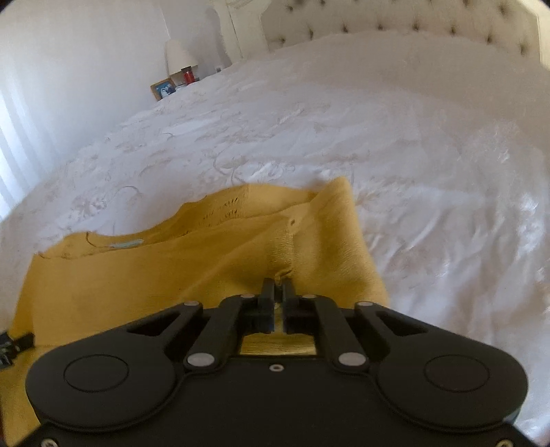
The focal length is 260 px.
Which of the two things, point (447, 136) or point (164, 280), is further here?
point (447, 136)

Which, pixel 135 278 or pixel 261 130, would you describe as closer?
pixel 135 278

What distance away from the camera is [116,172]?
0.39m

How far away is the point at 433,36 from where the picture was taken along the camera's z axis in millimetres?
522

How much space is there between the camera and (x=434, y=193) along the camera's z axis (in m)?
0.17

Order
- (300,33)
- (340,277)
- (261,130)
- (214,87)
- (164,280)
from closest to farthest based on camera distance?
(340,277) → (164,280) → (261,130) → (214,87) → (300,33)

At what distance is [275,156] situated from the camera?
272 mm

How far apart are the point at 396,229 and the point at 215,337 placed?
0.446ft

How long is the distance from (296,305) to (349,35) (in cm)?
100.8

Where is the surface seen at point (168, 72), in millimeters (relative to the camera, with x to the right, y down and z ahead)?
(-729, -1027, 1334)

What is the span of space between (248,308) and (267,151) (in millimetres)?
224

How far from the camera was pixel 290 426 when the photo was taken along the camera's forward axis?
0.04 meters

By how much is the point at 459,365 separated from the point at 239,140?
1.143 ft

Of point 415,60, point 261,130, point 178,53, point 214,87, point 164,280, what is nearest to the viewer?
point 164,280

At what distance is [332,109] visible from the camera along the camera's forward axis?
1.151 ft

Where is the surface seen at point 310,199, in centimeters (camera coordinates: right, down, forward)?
(2.6, -2.3, 20.2)

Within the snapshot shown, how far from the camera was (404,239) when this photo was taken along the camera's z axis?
15.0 centimetres

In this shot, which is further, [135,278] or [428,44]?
[428,44]

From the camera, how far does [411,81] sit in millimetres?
391

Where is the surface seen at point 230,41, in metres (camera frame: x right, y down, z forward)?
(-0.262, -1.003, 1.077)

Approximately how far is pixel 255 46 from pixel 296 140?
3.634 feet

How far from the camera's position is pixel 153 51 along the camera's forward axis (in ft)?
3.92

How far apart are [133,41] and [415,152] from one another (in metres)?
1.73
